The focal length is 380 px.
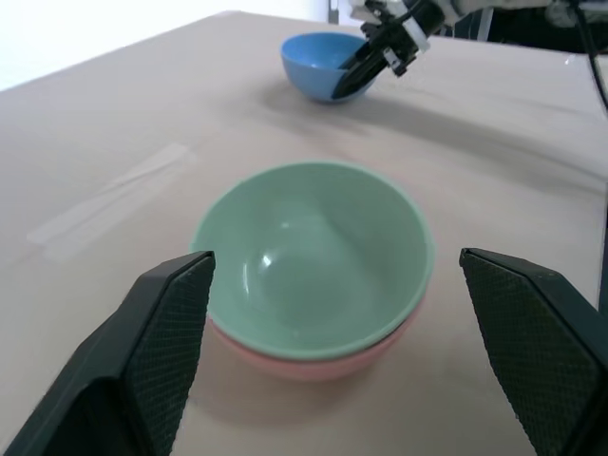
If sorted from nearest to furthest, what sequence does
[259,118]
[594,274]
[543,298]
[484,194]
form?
[543,298] < [594,274] < [484,194] < [259,118]

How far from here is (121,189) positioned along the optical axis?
0.382 meters

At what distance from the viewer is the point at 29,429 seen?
0.051m

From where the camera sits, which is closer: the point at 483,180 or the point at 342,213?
the point at 342,213

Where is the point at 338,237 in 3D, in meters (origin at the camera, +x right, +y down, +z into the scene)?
(0.025, 0.005, 0.273)

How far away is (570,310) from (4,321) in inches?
13.46

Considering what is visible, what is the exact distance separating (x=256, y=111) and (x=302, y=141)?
0.102 metres

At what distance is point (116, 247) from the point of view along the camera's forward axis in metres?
0.320

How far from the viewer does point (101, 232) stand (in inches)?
13.24

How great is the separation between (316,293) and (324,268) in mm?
21

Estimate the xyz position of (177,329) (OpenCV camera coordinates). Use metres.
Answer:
(-0.025, 0.020, 0.074)

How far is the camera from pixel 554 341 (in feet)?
0.213

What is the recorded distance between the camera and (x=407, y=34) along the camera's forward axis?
0.381 m

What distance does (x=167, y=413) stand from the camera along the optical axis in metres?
0.069

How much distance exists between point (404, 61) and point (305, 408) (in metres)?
0.360

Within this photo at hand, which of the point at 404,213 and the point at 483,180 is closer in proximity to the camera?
the point at 404,213

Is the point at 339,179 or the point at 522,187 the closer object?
the point at 339,179

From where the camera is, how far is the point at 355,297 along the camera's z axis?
0.816 ft

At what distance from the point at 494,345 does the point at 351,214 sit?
7.32 inches

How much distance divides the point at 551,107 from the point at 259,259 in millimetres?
427

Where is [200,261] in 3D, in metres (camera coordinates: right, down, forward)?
(-0.025, 0.008, 0.092)

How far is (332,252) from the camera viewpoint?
274mm

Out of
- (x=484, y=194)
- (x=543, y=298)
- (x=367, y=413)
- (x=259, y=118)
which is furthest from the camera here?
(x=259, y=118)
